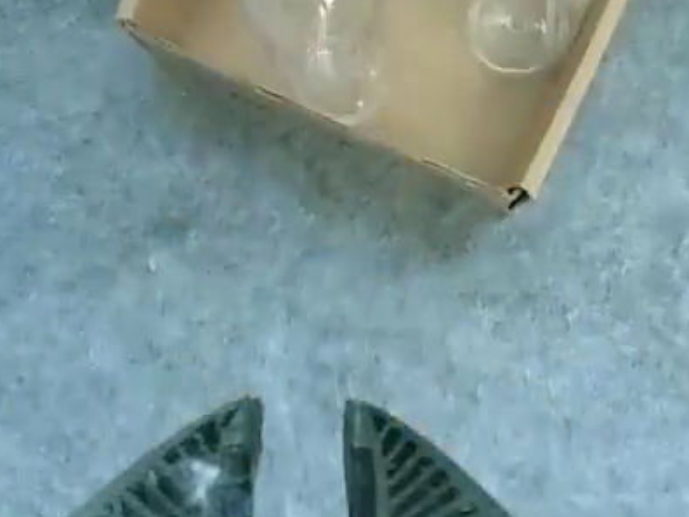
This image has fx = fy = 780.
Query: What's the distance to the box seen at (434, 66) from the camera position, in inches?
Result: 11.5
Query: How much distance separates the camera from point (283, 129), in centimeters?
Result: 29.9
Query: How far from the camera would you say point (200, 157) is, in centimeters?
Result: 30.1
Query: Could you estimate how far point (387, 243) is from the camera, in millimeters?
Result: 291
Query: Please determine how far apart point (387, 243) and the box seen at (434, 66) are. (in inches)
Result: 2.7
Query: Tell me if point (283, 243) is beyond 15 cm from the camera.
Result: yep
